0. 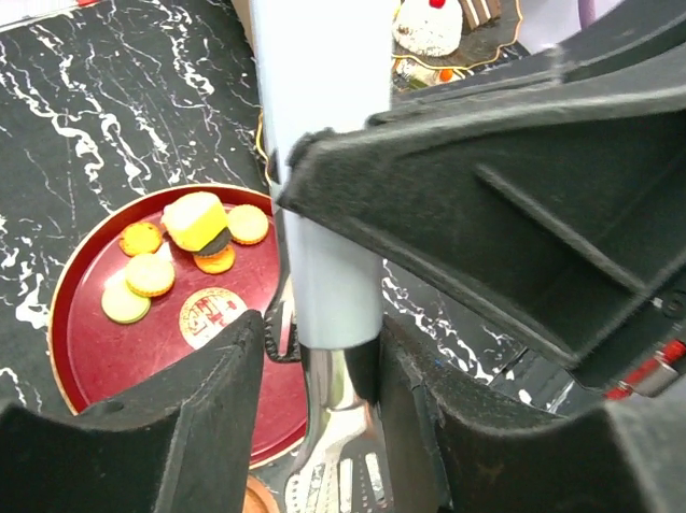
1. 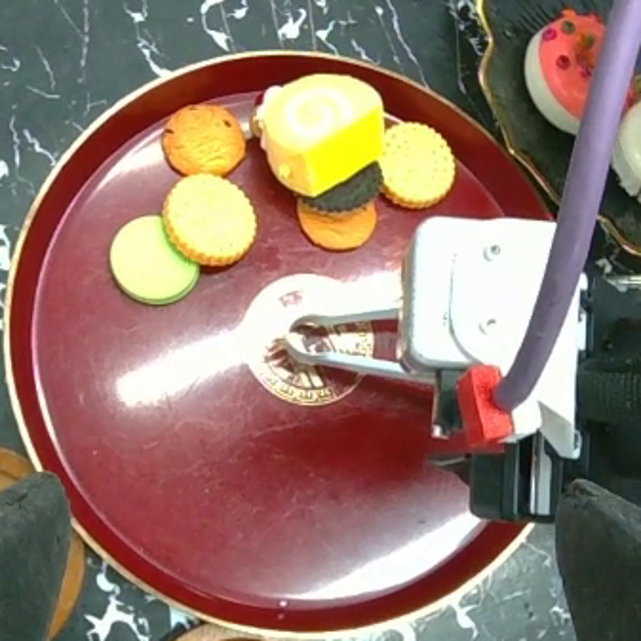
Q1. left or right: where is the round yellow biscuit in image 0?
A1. left

